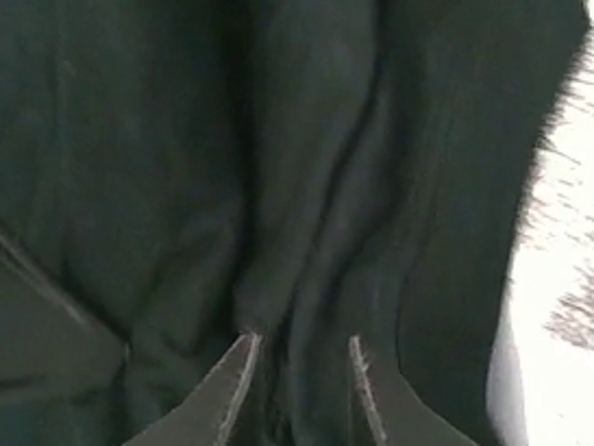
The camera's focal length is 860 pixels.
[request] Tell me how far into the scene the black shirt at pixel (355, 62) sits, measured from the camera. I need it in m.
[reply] 0.190 m
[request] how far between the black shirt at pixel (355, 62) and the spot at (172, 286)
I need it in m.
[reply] 0.071 m
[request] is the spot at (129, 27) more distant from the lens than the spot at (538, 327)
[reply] Yep
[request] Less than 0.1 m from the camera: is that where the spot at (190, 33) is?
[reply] Nope
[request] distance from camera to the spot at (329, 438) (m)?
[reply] 0.194 m
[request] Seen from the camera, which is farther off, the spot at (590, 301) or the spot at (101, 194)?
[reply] The spot at (101, 194)
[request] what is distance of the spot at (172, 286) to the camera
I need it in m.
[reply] 0.213 m
